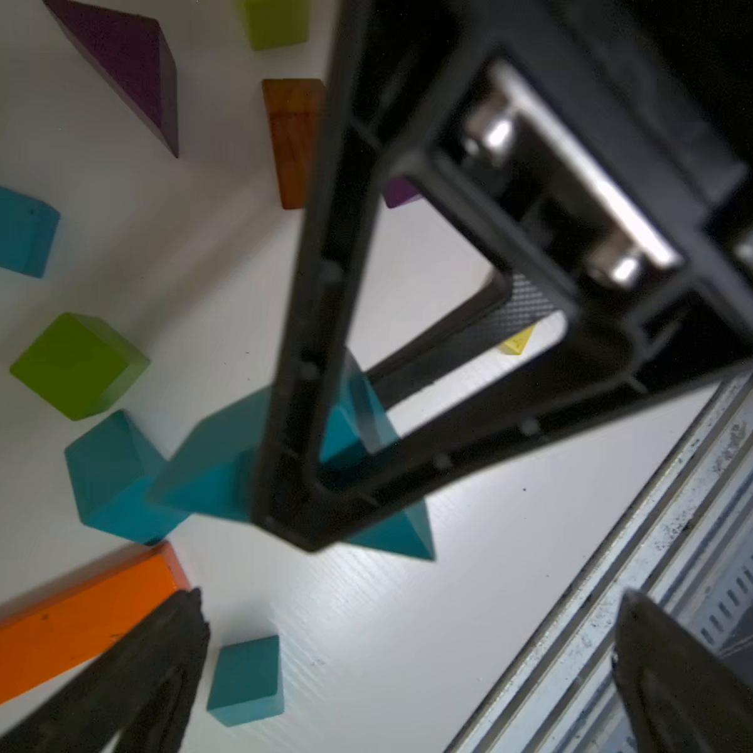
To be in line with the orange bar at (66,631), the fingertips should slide 15.1 centimetres left.
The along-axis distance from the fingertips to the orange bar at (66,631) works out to 5.5 centimetres.
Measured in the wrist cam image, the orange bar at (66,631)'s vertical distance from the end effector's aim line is 9.0 centimetres down.
